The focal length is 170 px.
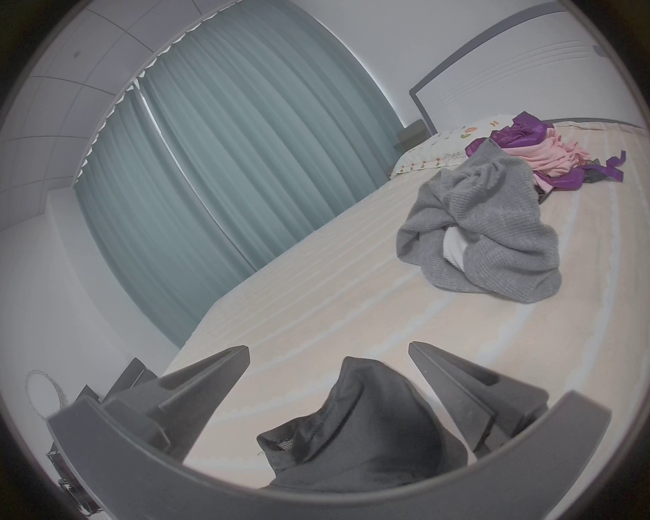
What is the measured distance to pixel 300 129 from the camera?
1.11 m

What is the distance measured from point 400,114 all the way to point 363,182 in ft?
2.21

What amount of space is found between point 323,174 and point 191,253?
4.262 ft

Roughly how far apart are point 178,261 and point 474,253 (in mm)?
1908

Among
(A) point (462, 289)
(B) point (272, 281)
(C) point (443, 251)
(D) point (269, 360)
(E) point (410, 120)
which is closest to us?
(A) point (462, 289)

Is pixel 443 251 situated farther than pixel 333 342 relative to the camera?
No

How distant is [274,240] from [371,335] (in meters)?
1.27

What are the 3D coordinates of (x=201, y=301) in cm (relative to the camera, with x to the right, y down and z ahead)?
(-120.7, 40.7, 147.7)

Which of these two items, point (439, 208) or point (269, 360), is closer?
point (439, 208)

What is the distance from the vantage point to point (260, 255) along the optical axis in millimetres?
1387

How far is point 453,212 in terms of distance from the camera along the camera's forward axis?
0.16m

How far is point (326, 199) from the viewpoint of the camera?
1.30 m

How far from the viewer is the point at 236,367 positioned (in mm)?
76

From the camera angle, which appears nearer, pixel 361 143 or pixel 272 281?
pixel 272 281

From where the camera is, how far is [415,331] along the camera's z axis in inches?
6.56

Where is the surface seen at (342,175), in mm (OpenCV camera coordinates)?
(135, -642, 1254)

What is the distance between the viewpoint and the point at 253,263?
1.40 m

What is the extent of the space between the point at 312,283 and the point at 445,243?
309 mm

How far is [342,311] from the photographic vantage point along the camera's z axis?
0.27 meters

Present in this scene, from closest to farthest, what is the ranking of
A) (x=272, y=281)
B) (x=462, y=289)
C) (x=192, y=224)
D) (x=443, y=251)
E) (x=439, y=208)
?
1. (x=462, y=289)
2. (x=443, y=251)
3. (x=439, y=208)
4. (x=272, y=281)
5. (x=192, y=224)

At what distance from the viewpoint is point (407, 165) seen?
83.2 centimetres

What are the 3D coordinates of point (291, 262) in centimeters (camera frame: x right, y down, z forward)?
(-14.1, 1.1, 74.6)

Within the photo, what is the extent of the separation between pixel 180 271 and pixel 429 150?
2.04 meters
